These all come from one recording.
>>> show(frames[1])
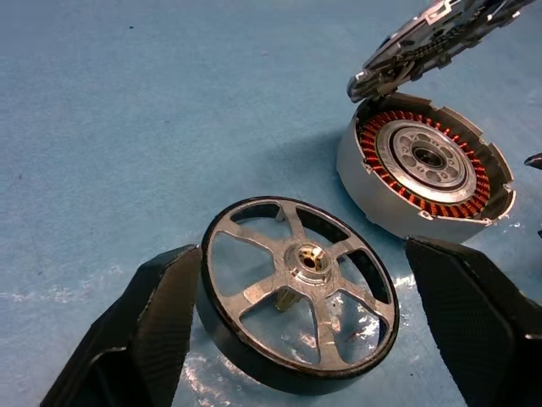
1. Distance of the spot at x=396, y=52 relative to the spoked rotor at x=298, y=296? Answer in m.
Around 0.106 m
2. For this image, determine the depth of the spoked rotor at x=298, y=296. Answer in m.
Around 0.127 m
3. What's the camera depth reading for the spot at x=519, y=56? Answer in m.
Around 0.361 m
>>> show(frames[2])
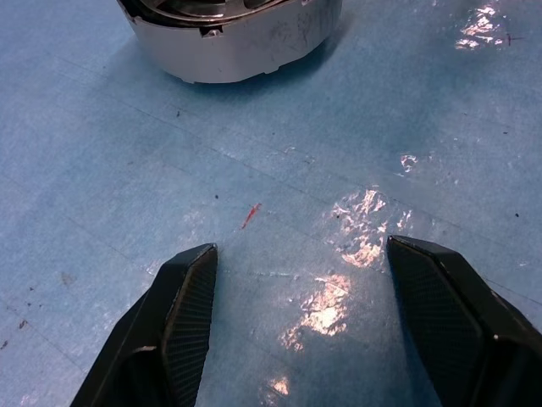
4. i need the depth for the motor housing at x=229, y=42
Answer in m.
Around 0.116 m
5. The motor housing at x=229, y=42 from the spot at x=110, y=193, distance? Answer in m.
Around 0.071 m
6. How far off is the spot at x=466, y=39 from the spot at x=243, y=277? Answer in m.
Around 0.131 m
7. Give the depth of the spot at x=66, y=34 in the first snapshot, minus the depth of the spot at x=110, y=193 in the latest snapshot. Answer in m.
0.083 m
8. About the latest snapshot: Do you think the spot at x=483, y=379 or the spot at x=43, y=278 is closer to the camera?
The spot at x=483, y=379
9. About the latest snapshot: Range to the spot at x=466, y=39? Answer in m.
Around 0.135 m
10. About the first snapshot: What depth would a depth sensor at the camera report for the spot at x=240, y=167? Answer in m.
Around 0.186 m
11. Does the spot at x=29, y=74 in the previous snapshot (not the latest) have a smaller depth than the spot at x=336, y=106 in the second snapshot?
No
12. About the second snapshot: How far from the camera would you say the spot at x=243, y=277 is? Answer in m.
Around 0.106 m
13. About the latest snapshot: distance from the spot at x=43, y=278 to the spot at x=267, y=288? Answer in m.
Around 0.080 m
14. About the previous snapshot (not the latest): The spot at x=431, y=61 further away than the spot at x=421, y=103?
No
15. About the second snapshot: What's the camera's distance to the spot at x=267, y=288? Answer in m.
Around 0.104 m
